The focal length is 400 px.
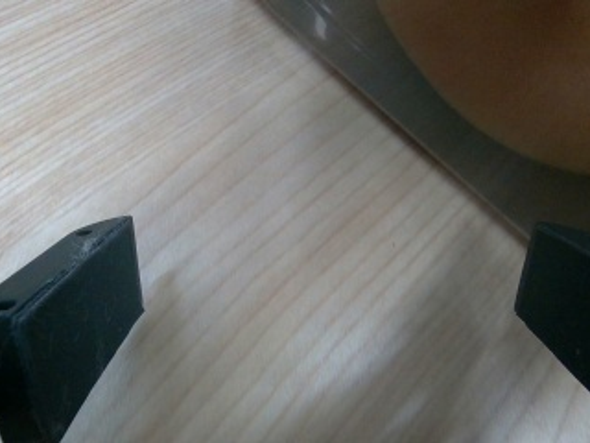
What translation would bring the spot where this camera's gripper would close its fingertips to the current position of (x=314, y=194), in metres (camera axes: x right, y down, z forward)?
(-0.003, -0.015, 0.005)

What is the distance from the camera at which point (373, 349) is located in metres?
0.103

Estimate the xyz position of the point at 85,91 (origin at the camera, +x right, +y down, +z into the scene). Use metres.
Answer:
(-0.066, -0.041, 0.125)

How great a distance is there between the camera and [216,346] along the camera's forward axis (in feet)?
0.328

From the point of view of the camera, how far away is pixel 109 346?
0.250 ft

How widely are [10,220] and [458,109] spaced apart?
13.7 cm

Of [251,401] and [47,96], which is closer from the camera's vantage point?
[251,401]

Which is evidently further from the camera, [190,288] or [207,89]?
[207,89]

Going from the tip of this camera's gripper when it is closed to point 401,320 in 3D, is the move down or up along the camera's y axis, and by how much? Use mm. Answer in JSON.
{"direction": "down", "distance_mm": 19}

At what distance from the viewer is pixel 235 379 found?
0.098 meters

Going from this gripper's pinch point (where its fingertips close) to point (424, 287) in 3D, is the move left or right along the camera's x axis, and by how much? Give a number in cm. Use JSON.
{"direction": "right", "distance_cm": 2.8}

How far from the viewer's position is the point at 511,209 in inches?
4.61

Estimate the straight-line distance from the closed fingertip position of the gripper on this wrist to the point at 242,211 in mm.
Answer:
26

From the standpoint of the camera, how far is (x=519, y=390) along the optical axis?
4.06 inches

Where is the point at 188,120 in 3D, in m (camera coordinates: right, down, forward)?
(-0.033, -0.031, 0.124)

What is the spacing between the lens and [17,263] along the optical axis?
103 millimetres

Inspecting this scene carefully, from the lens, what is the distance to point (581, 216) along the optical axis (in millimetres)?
108

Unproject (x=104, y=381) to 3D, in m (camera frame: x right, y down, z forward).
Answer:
(-0.046, 0.038, 0.095)

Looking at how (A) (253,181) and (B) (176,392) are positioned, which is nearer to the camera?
(B) (176,392)

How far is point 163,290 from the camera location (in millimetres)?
104

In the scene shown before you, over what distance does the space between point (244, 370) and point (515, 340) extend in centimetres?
7.3

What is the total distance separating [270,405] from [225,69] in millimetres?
104

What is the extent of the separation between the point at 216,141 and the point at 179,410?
7.5 cm

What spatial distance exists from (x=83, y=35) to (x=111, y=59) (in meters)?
0.014

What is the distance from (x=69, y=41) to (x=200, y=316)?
0.103 metres
